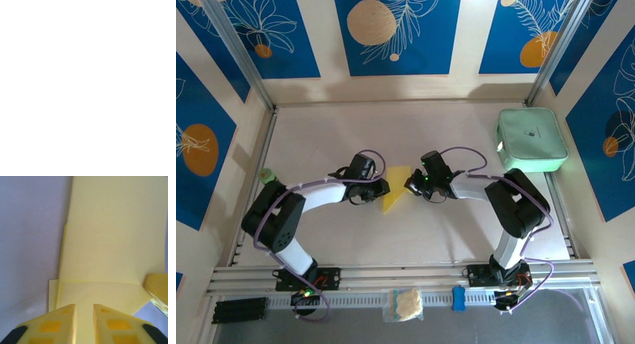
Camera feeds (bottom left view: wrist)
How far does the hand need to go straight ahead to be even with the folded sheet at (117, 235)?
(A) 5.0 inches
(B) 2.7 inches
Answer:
B
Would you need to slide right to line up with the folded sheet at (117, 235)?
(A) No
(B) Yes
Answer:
B
